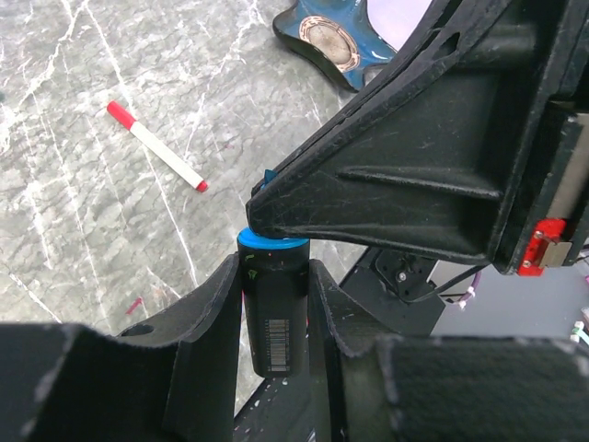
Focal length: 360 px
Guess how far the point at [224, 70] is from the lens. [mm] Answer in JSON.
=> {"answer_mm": 439}
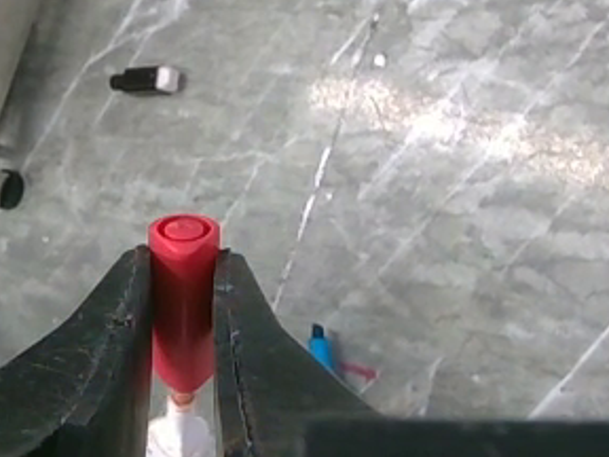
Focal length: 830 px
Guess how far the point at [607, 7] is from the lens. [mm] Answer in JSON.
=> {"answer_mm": 317}
